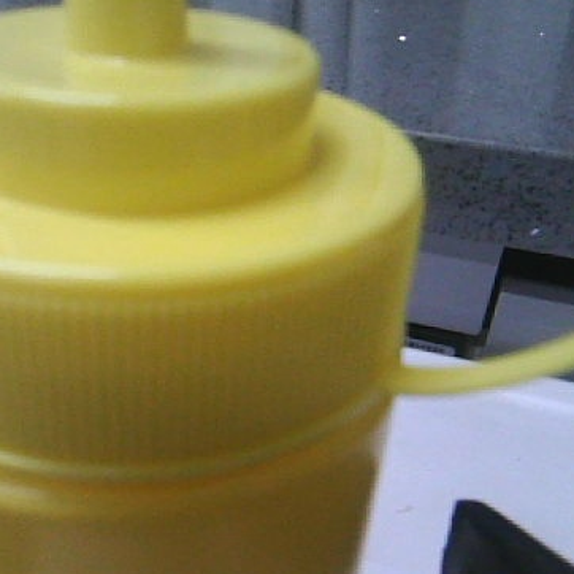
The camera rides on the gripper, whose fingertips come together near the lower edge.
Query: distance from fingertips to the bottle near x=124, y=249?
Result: About 2.7 in.
